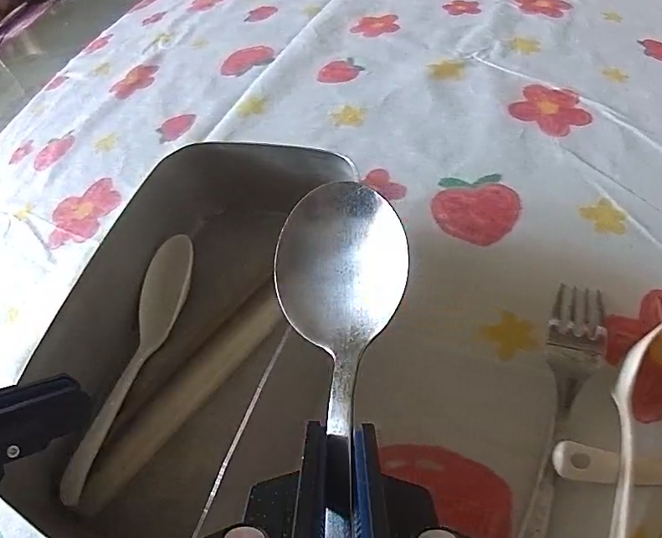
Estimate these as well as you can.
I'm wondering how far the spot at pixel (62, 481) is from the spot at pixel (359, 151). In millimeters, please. It's about 258mm.
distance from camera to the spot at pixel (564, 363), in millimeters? 208mm.
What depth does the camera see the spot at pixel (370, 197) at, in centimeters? About 15.1cm from the camera.
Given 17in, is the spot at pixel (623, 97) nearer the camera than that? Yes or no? yes
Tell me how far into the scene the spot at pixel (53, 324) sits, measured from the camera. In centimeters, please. About 22.2cm from the camera.
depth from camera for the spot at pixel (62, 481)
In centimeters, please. The camera is 21.9cm from the spot at pixel (62, 481).
